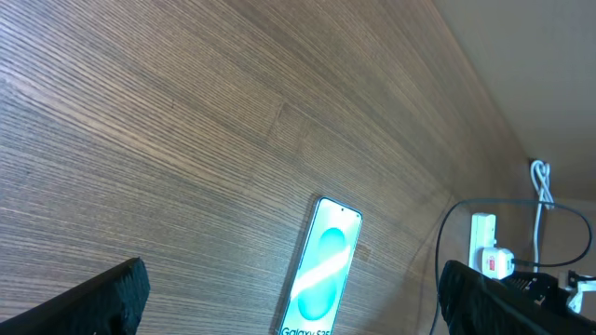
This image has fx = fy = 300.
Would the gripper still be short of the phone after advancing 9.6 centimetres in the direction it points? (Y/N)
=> Y
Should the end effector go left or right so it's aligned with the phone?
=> right
